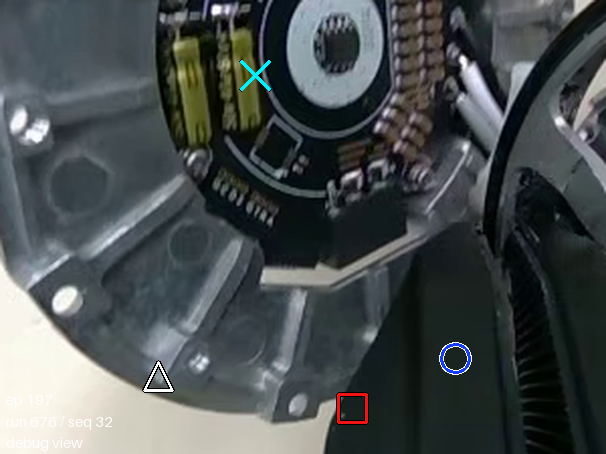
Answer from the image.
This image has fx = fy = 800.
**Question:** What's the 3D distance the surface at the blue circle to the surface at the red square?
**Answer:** 0.9 cm

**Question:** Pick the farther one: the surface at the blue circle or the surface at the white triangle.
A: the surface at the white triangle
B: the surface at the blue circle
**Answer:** A

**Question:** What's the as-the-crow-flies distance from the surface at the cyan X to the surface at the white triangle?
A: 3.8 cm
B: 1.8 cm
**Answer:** A

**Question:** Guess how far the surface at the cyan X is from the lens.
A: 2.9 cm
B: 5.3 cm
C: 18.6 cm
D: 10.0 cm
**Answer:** D

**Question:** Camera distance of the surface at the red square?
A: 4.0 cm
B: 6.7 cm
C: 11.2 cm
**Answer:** B

